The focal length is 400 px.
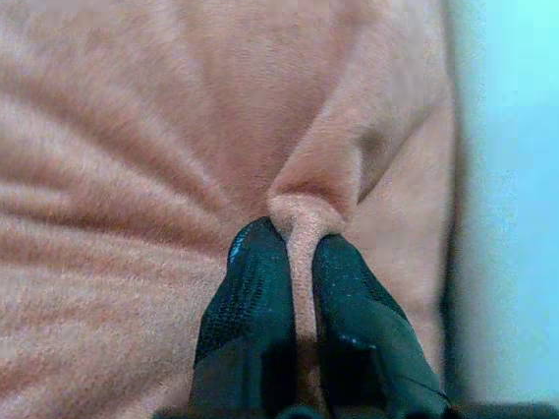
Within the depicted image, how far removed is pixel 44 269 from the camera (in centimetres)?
8.2

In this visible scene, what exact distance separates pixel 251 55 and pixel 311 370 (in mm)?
78

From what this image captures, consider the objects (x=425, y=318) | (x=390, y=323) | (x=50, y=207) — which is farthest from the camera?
(x=425, y=318)

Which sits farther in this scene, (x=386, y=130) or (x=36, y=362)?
(x=386, y=130)

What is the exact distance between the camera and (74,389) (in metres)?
0.070

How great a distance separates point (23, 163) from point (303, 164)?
0.064 m

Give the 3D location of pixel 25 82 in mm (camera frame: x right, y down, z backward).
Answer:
(-60, -30, -91)

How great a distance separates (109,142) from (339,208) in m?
0.057

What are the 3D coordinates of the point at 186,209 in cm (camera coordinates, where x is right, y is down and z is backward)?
(-2.3, 0.0, -9.8)

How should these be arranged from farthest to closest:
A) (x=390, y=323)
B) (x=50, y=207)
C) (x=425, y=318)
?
(x=425, y=318)
(x=50, y=207)
(x=390, y=323)

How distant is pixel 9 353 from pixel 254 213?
0.194 ft

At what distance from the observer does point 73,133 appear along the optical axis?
0.300 ft

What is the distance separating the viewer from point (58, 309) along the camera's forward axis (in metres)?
0.078

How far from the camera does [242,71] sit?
0.104 m

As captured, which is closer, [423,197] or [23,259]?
[23,259]

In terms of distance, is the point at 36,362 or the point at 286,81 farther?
the point at 286,81

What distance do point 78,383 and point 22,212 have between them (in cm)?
4.0

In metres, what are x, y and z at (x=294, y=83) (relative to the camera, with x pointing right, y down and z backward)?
(0.004, -0.033, -0.104)

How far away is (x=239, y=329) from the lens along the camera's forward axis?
0.062 m

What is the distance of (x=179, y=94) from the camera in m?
0.100

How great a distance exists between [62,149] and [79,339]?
0.143 feet

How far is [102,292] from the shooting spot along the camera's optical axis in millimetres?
83

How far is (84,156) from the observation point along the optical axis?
0.091 m
